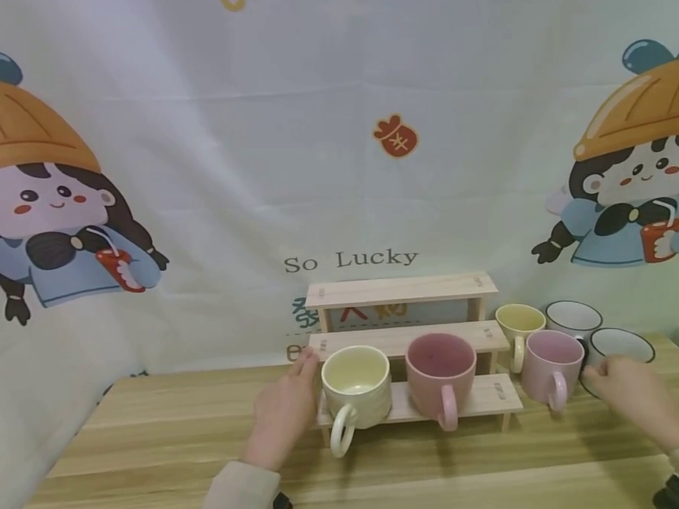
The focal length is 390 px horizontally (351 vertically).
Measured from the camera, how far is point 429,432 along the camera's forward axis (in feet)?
1.803

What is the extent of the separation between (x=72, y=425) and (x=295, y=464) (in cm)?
35.8

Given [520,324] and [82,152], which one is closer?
[82,152]

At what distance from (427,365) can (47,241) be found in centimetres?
58.0

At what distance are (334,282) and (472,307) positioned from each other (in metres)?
0.253

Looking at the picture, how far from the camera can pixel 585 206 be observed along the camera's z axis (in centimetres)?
54.2

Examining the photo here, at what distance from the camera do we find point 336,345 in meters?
0.600

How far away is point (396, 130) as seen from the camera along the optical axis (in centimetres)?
50.5

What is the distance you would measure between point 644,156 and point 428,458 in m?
0.548

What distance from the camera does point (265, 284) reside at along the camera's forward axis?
0.644 metres

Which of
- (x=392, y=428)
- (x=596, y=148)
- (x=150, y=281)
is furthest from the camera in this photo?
(x=150, y=281)

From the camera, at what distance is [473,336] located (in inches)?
22.83

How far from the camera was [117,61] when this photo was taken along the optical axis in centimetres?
46.1

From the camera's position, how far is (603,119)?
1.534ft

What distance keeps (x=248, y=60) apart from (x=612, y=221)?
566 millimetres

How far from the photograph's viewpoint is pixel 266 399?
0.476 metres

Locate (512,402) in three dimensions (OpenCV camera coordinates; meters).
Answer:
(0.241, 0.229, 0.524)

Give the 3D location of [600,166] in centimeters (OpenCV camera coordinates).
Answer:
(36.0, -13.6, 50.4)

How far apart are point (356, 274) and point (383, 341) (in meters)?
0.132

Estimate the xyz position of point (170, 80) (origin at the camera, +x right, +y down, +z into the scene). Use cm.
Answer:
(-19.3, -22.3, 46.7)

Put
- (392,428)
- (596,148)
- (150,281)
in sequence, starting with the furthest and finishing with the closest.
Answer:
(150,281) → (392,428) → (596,148)

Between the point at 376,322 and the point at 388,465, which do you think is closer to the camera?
the point at 388,465
